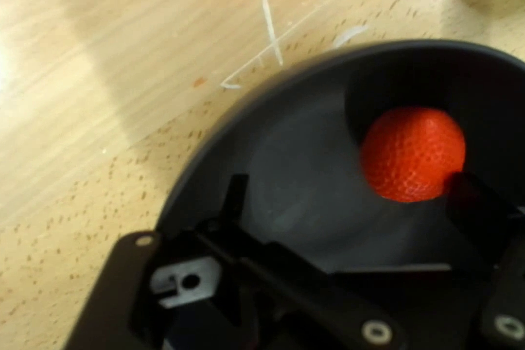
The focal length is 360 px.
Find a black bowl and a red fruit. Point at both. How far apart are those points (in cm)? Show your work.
Black bowl: at (287, 140), depth ≈ 17.3 cm
Red fruit: at (411, 154), depth ≈ 15.1 cm
Offset in the image plane ≈ 5.4 cm
Depth offset = 17.3 − 15.1 = 2.2 cm
Total distance = √(offset in the image plane² + depth offset²) = √(5.4² + 2.2²) = 5.8 cm
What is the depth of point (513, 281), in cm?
8.0
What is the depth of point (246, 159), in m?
0.17
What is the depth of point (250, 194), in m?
0.18
